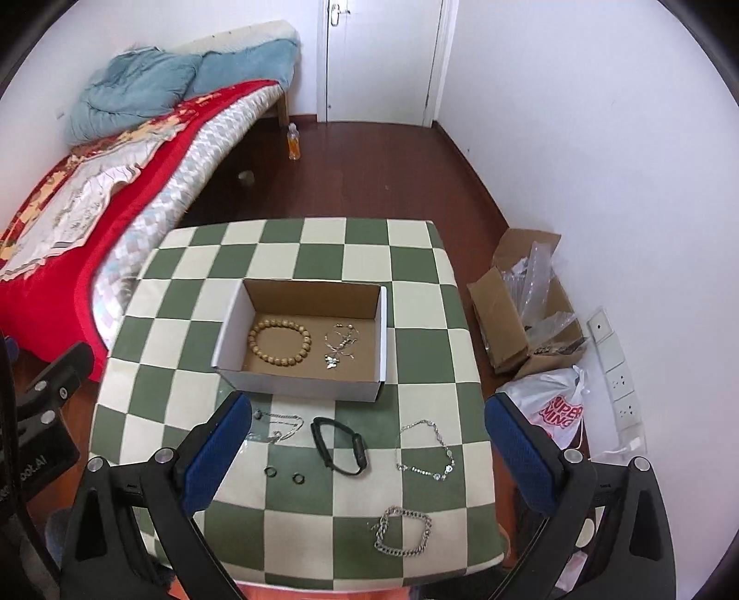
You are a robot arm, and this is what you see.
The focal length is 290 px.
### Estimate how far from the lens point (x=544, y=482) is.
roughly 2.4 in

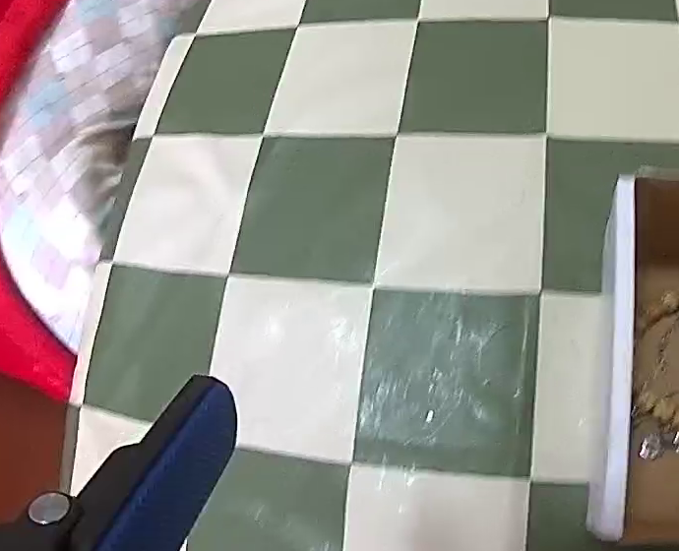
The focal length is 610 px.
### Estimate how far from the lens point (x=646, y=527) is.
roughly 8.2 in

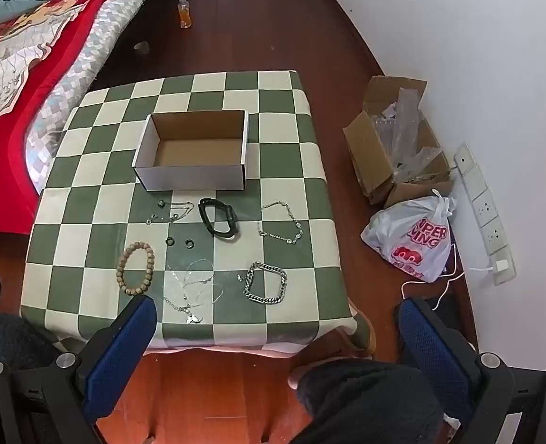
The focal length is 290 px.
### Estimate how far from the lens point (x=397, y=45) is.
roughly 42.6 in

